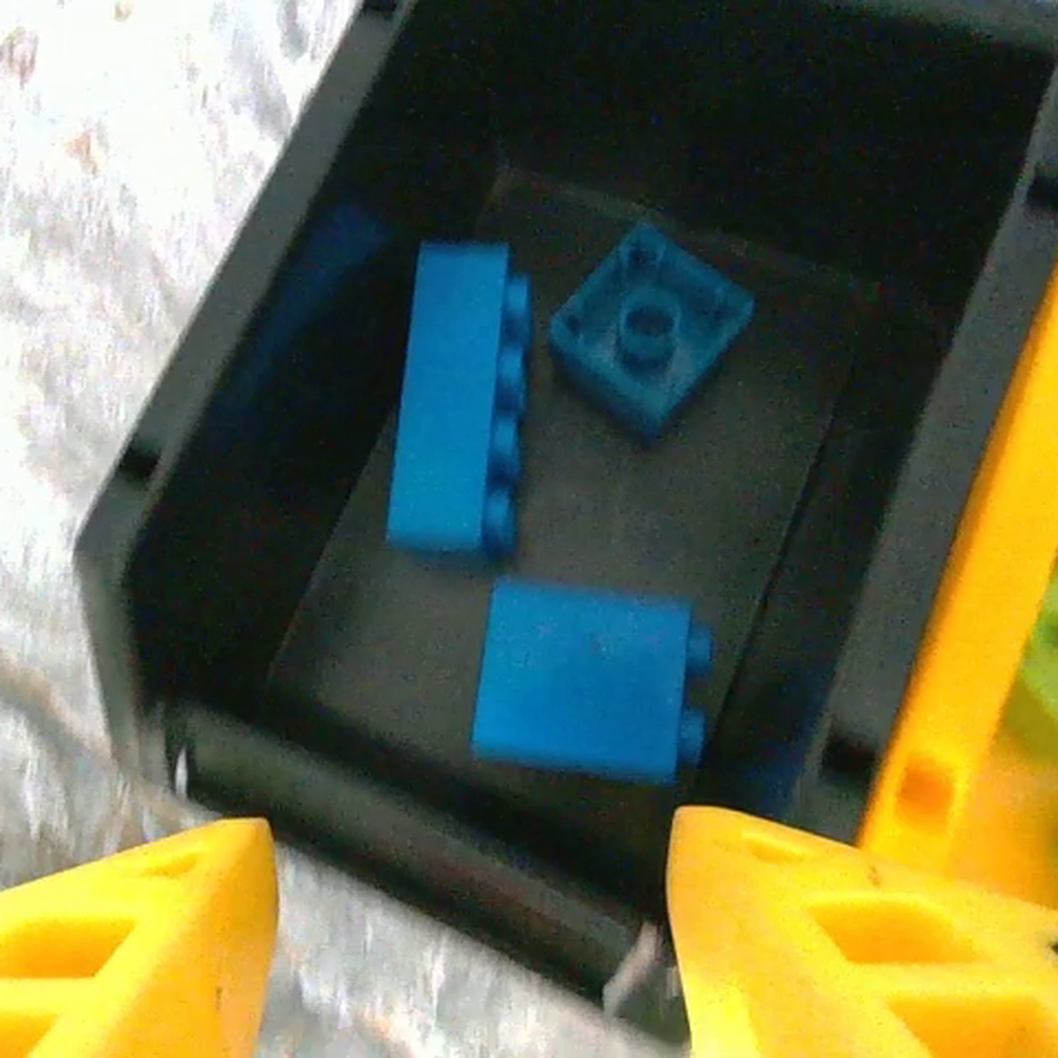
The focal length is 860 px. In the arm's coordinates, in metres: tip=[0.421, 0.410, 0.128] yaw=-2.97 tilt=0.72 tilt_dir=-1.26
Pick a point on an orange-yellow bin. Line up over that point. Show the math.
Orange-yellow bin: at (1012, 554)
Spot straight below the gripper: (529, 810)
Gap right in the image ≈ 0.072 m
Gap up in the image ≈ 0.035 m
Image right, in the arm's axes = (cos(yaw), sin(yaw)) = (cos(-2.97), sin(-2.97)) = (-0.985, -0.171)
Image up, in the arm's axes = (-sin(yaw), cos(yaw)) = (0.171, -0.985)
Move = gap right × image right + gap up × image up = 0.072 × (-0.985, -0.171) + 0.035 × (0.171, -0.985) = (-0.065, -0.047) m
Target = tip + move = (0.421, 0.410) + (-0.065, -0.047) = (0.356, 0.363) m
Distance to move = √((-0.065)² + (-0.047)²) = 0.080 m
Already lined up (within 0.02 m)? 0.080 ≥ 0.02, so no
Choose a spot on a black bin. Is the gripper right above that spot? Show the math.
Black bin: at (230, 375)
Spot straight below the gripper: (529, 810)
Gap right in the image ≈ -0.040 m
Gap up in the image ≈ 0.072 m
Image right, in the arm's axes = (cos(yaw), sin(yaw)) = (cos(-2.97), sin(-2.97)) = (-0.985, -0.171)
Image up, in the arm's axes = (-sin(yaw), cos(yaw)) = (0.171, -0.985)
Move = gap right × image right + gap up × image up = -0.040 × (-0.985, -0.171) + 0.072 × (0.171, -0.985) = (0.052, -0.064) m
Target = tip + move = (0.421, 0.410) + (0.052, -0.064) = (0.473, 0.346) m
Distance to move = √(0.052² + (-0.064)²) = 0.082 m
Lined up (within 0.02 m)? 0.082 ≥ 0.02, so no
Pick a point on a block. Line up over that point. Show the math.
Block: at (583, 682)
Spot straight below the gripper: (529, 810)
Gap right in the image ≈ 0.013 m
Gap up in the image ≈ 0.025 m
Image right, in the arm's axes = (cos(yaw), sin(yaw)) = (cos(-2.97), sin(-2.97)) = (-0.985, -0.171)
Image up, in the arm's axes = (-sin(yaw), cos(yaw)) = (0.171, -0.985)
Move = gap right × image right + gap up × image up = 0.013 × (-0.985, -0.171) + 0.025 × (0.171, -0.985) = (-0.009, -0.027) m
Target = tip + move = (0.421, 0.410) + (-0.009, -0.027) = (0.412, 0.383) m
Distance to move = √((-0.009)² + (-0.027)²) = 0.028 m
Already lined up (within 0.02 m)? 0.028 ≥ 0.02, so no
